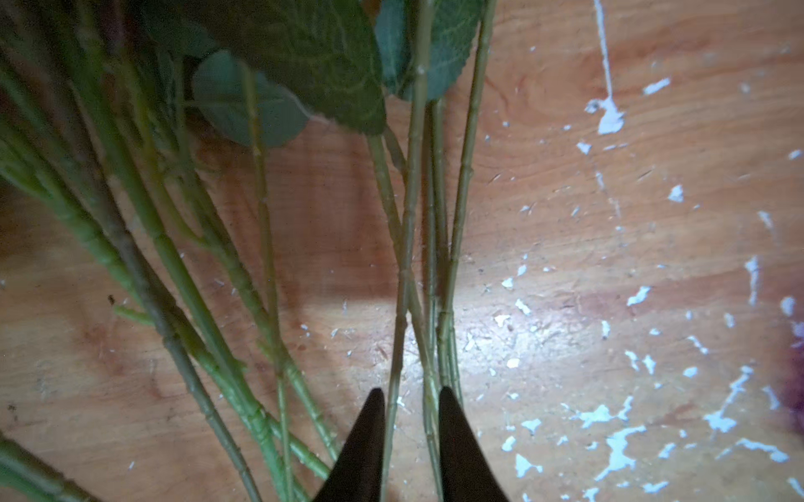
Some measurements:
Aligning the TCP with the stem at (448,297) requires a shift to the right.
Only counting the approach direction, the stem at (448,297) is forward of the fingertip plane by 1.6 inches.
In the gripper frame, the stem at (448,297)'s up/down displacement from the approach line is 0.4 inches up.
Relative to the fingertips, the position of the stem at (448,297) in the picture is higher.
